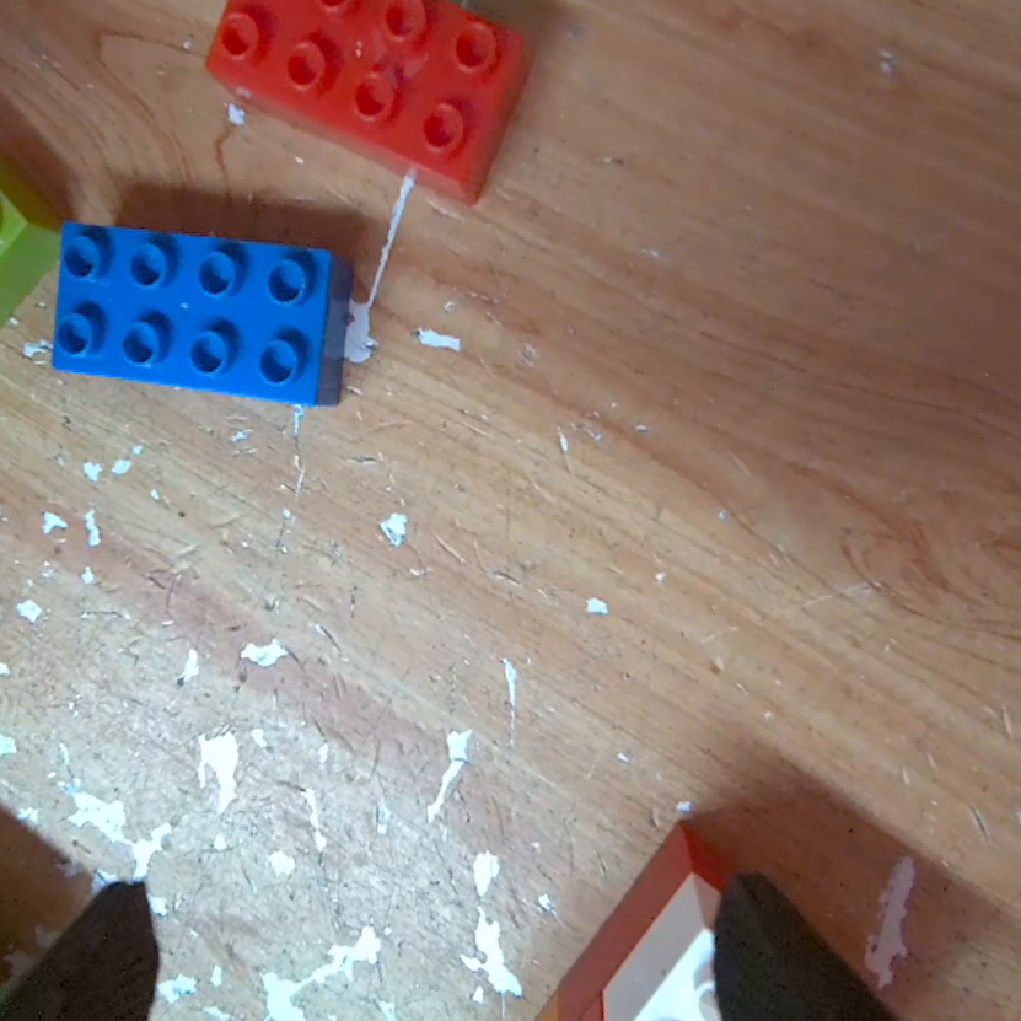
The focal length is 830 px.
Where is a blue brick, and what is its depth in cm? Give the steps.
Position in the image: (172, 310)
Opposite edges: (58, 300), (344, 331)
Span in the image = sqrt((344 - 58)^2 + (331 - 300)^2) = 288 px
True span ≈ 6.8 cm
Distance from the camera = focal length * true span / span in the image = 830 * 6.8 / 288 = 19.6 cm
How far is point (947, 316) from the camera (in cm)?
17.9
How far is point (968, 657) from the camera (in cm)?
18.1
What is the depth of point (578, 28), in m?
0.190
